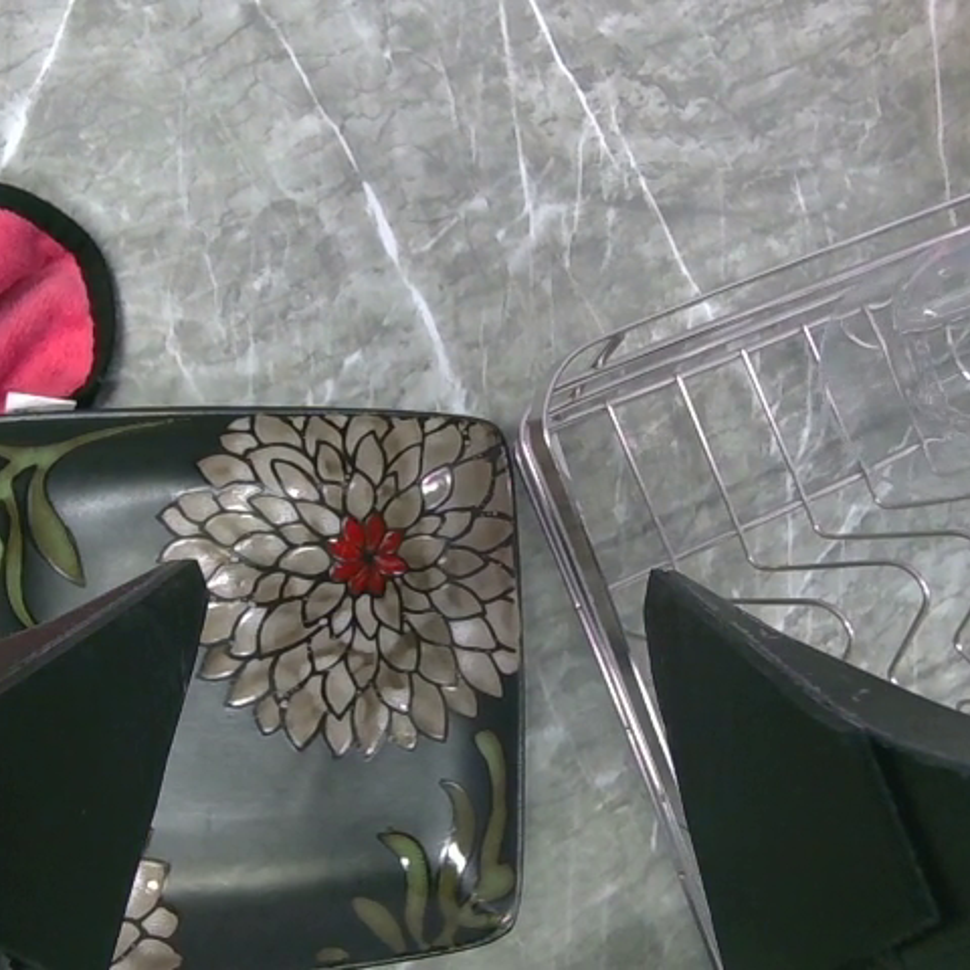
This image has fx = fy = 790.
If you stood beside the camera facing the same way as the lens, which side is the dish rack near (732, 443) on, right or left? right
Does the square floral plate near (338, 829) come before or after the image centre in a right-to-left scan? after
